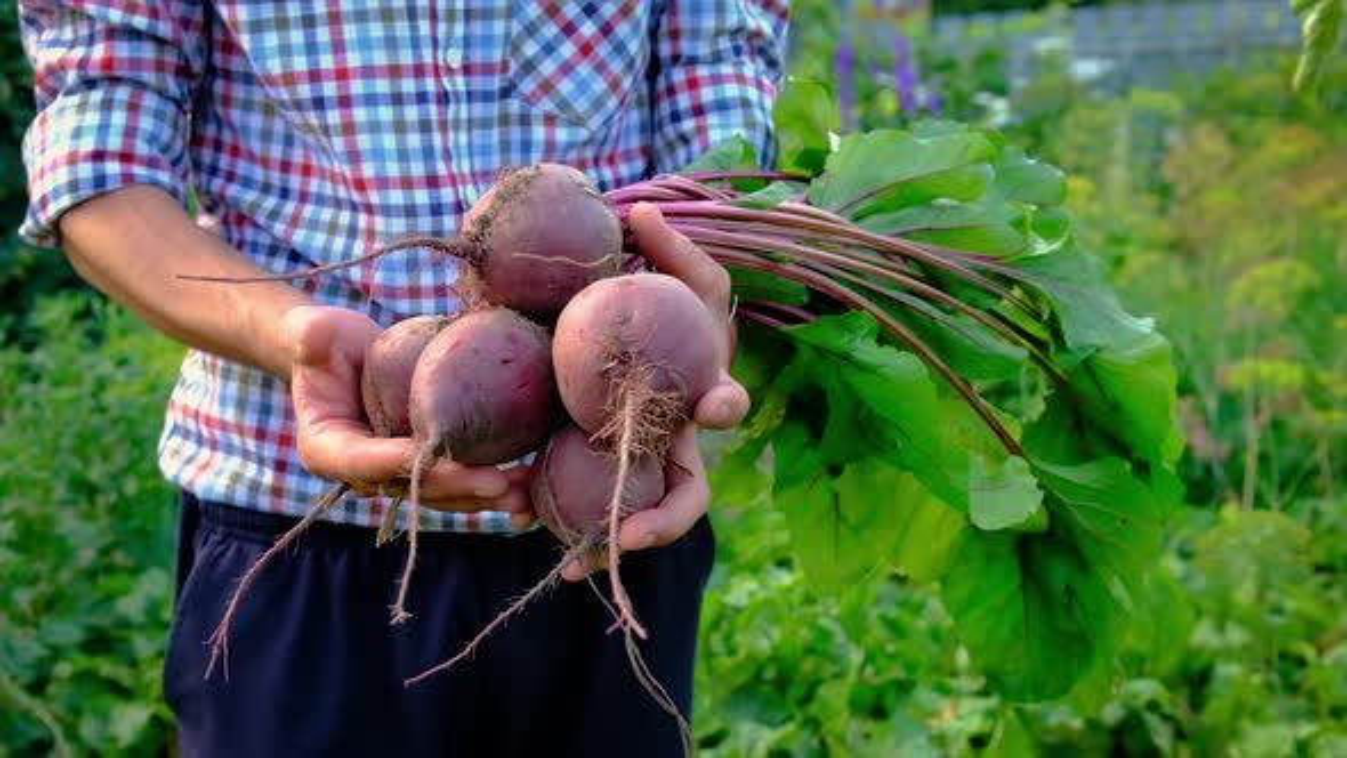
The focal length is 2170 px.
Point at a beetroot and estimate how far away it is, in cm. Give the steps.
Position in the image: (519, 243)
Endpoints: (186, 275), (619, 229)
Size in the image = sqrt((619 - 186)^2 + (275 - 229)^2) = 435 px
Actual size ≈ 21.9 cm
Depth = focal length * actual size / size in the image = 2170 * 21.9 / 435 = 109.2 cm
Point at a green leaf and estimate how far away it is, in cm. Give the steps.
Position in the image: (902, 172)
Endpoints: (811, 186), (994, 156)
Size in the image = sqrt((994 - 811)^2 + (186 - 156)^2) = 185 px
Actual size ≈ 10.8 cm
Depth = focal length * actual size / size in the image = 2170 * 10.8 / 185 = 126.7 cm
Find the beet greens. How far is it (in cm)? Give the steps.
Position in the image: (937, 382)
Endpoints: (777, 113), (1115, 638)
Size in the image = sqrt((1115 - 777)^2 + (638 - 113)^2) = 624 px
Actual size ≈ 36.5 cm
Depth = focal length * actual size / size in the image = 2170 * 36.5 / 624 = 126.9 cm
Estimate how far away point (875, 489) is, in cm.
132.6
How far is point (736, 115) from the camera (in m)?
1.355
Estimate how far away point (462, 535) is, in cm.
124.3
